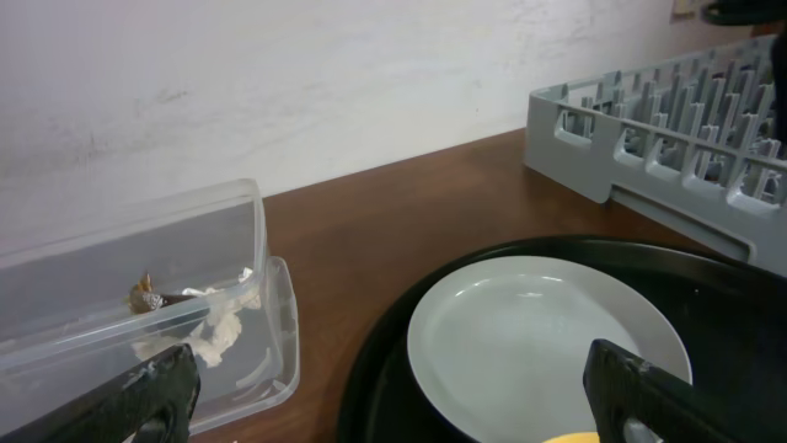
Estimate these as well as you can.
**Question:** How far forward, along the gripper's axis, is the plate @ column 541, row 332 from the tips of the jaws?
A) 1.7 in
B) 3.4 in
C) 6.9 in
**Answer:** C

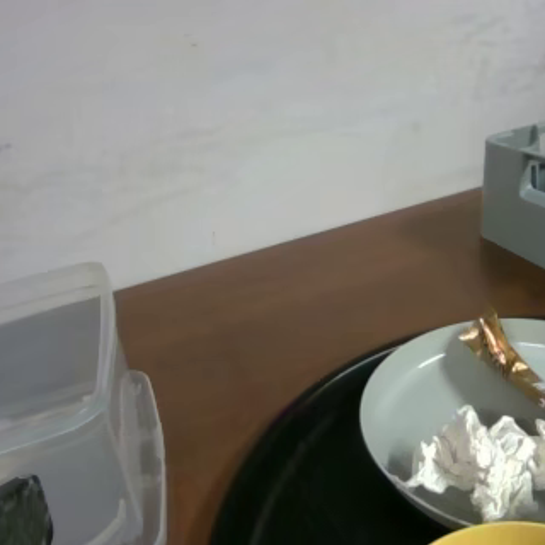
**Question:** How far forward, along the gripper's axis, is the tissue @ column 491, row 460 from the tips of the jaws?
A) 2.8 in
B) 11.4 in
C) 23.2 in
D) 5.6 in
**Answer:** D

